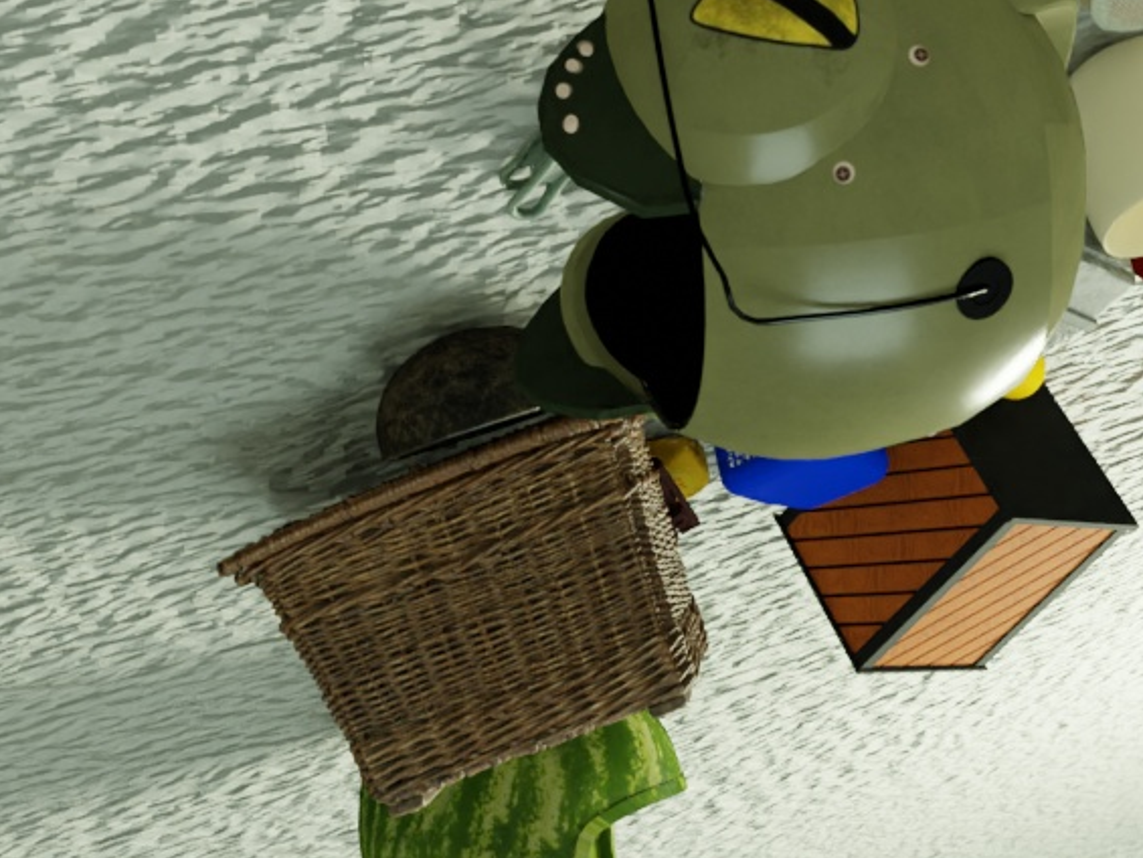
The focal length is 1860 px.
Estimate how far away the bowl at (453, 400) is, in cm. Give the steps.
Opposite edges: (378, 450), (529, 399)
Actual span parallel to the image plane ≈ 8.9 cm
Span in the image = √((529 - 378)² + (450 - 399)²) = 159 px
Distance from the camera = focal length · actual span / span in the image = 1860 · 8.9 / 159 = 104.1 cm
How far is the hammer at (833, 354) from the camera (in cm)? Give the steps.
Opposite edges: (532, 329), (1051, 333)
Actual span parallel to the image plane ≈ 28.2 cm
Span in the image = √((1051 - 532)² + (333 - 329)²) = 519 px
Distance from the camera = focal length · actual span / span in the image = 1860 · 28.2 / 519 = 101.1 cm
